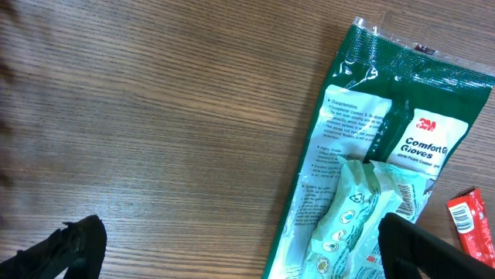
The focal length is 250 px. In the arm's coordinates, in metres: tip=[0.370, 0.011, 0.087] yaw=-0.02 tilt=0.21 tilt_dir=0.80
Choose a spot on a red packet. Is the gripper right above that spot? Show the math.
Red packet: at (466, 205)
Where the gripper would land: (228, 145)
Gap right in the image ≈ 0.231 m
Gap up in the image ≈ -0.069 m
Image right, in the arm's axes = (cos(yaw), sin(yaw)) = (cos(-0.02), sin(-0.02)) = (1.000, -0.020)
Image up, in the arm's axes = (-sin(yaw), cos(yaw)) = (0.020, 1.000)
Move = gap right · image right + gap up · image up = 0.231 · (1.000, -0.020) + (-0.069) · (0.020, 1.000) = (0.230, -0.074) m
Target = tip + move = (0.370, 0.011) + (0.230, -0.074) = (0.600, -0.063) m
Length of the move = √(0.230² + (-0.074)²) = 0.242 m
Lined up (within 0.02 m)? 0.242 ≥ 0.02, so no
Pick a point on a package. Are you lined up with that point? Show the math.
Package: at (404, 93)
Where the gripper would land: (228, 145)
Gap right in the image ≈ 0.130 m
Gap up in the image ≈ 0.040 m
Image right, in the arm's axes = (cos(yaw), sin(yaw)) = (cos(-0.02), sin(-0.02)) = (1.000, -0.020)
Image up, in the arm's axes = (-sin(yaw), cos(yaw)) = (0.020, 1.000)
Move = gap right · image right + gap up · image up = 0.130 · (1.000, -0.020) + 0.040 · (0.020, 1.000) = (0.131, 0.037) m
Target = tip + move = (0.370, 0.011) + (0.131, 0.037) = (0.501, 0.048) m
Length of the move = √(0.131² + 0.037²) = 0.136 m
Lined up (within 0.02 m)? 0.136 ≥ 0.02, so no
